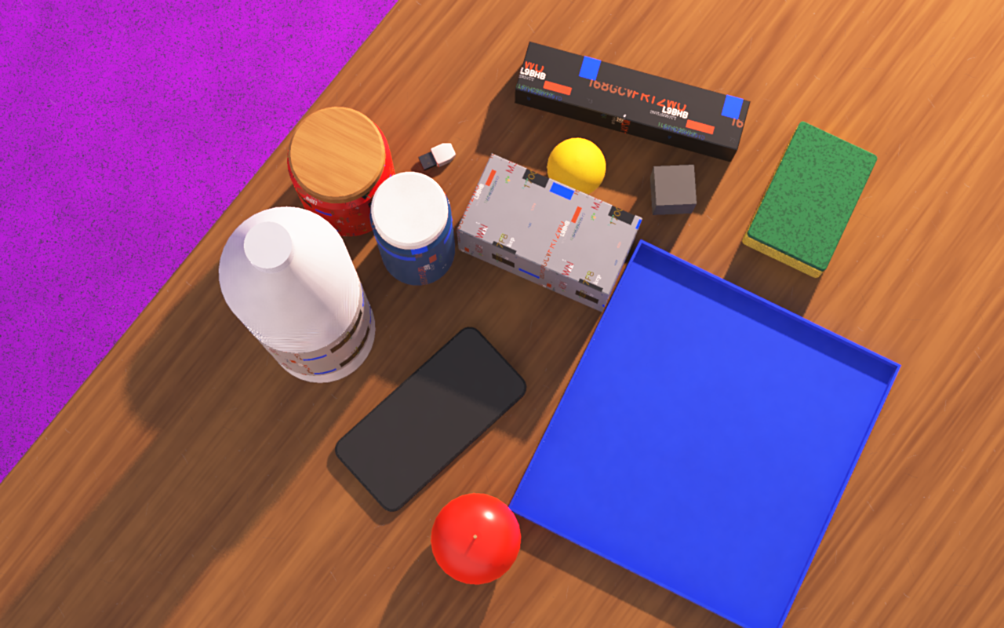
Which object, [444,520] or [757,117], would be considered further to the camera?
[757,117]

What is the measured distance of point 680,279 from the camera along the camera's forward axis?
4.293ft

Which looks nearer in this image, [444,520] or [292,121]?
[444,520]

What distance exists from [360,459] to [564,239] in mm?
240

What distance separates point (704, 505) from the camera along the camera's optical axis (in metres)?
1.276

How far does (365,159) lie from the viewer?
1208 millimetres

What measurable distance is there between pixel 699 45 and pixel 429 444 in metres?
0.405

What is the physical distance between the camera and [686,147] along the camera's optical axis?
132.5cm

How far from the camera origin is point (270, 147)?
6.640ft

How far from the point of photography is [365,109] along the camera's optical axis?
133.6cm

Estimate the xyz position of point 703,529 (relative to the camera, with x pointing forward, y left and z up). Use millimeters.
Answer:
(1272, -161, -171)

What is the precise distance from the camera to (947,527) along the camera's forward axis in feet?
4.188

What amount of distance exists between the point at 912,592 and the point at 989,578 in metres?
0.063

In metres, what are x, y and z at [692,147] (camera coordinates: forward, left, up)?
(1.318, -0.157, 0.138)

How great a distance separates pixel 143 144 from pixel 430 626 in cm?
97.7

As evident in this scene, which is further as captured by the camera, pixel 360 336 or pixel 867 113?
pixel 867 113

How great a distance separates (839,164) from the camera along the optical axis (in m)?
1.296
